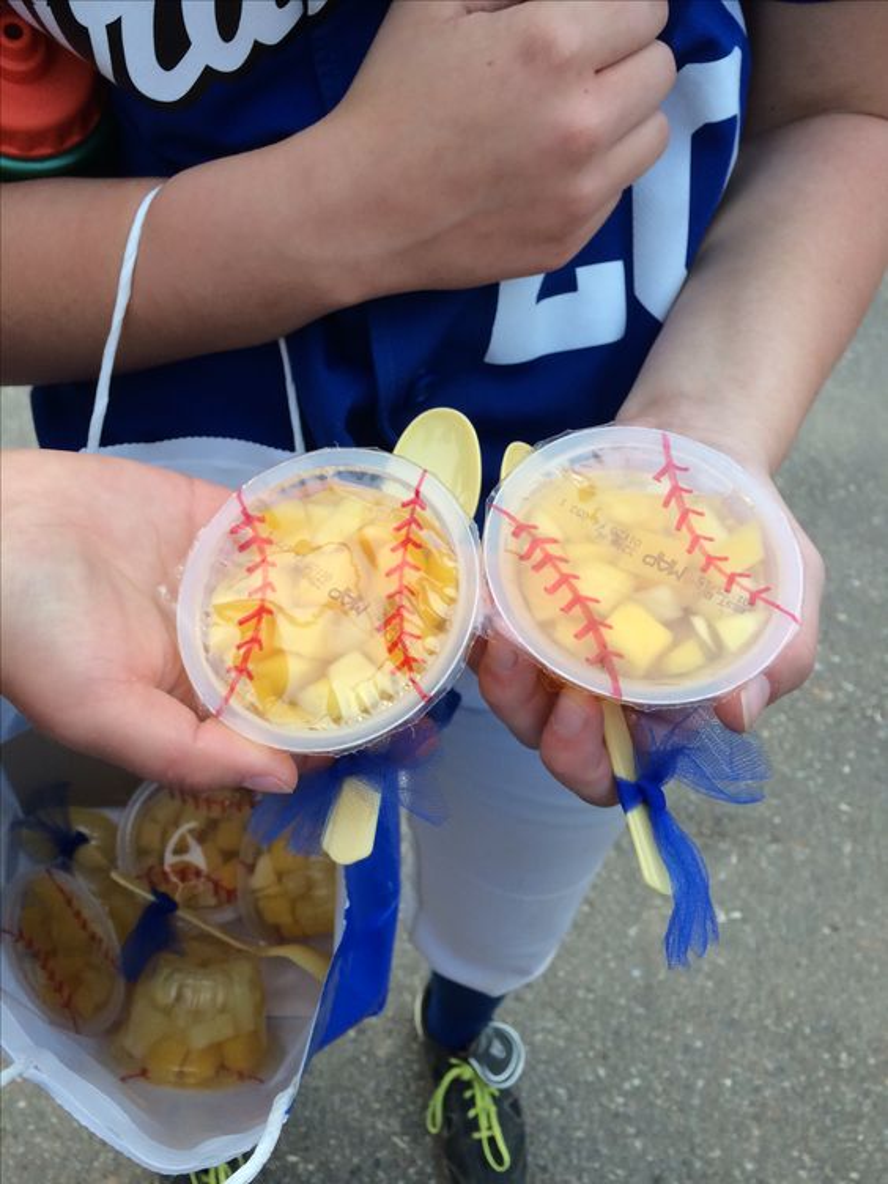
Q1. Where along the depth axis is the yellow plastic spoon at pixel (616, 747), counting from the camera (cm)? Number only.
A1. 54

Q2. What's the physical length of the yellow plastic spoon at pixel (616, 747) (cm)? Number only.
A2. 15

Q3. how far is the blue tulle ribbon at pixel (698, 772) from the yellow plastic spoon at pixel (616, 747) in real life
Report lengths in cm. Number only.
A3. 3

